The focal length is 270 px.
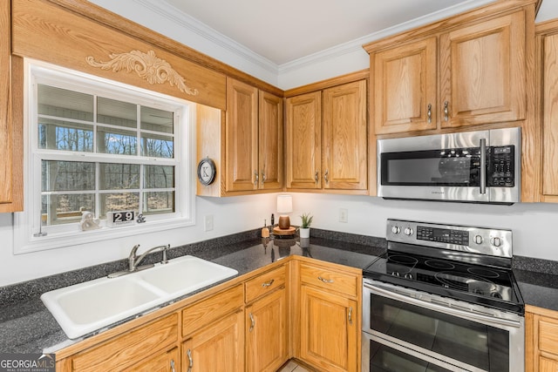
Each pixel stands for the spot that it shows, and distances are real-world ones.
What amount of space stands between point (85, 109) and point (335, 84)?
1766 mm

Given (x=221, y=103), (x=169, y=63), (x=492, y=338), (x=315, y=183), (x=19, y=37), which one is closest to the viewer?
(x=19, y=37)

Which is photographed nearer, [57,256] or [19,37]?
[19,37]

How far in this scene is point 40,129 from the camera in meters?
1.49

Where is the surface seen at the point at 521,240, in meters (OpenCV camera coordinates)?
(1.56, 0.35, 1.75)

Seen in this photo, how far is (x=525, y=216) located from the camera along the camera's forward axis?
5.70ft

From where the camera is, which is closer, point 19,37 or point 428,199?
point 19,37

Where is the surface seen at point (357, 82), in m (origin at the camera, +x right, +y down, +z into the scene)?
(0.61, -0.81, 2.11)

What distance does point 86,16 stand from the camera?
1323 mm

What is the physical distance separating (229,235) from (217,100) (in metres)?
1.14

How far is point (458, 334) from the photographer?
1439mm

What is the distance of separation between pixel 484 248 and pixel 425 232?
1.15 ft

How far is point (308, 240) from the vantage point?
2.50 meters

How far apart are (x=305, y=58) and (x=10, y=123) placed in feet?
7.43

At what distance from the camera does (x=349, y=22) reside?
2.05 m

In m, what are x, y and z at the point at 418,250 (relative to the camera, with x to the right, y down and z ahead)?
(1.04, 0.48, 2.03)

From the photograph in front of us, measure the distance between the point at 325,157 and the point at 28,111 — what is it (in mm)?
1908

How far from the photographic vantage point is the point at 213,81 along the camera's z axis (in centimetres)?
190

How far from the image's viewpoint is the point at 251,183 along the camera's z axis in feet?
7.24

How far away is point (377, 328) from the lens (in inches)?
67.0

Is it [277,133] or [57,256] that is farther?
[277,133]

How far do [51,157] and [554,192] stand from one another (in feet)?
8.91

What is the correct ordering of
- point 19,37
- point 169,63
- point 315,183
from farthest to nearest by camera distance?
point 315,183, point 169,63, point 19,37
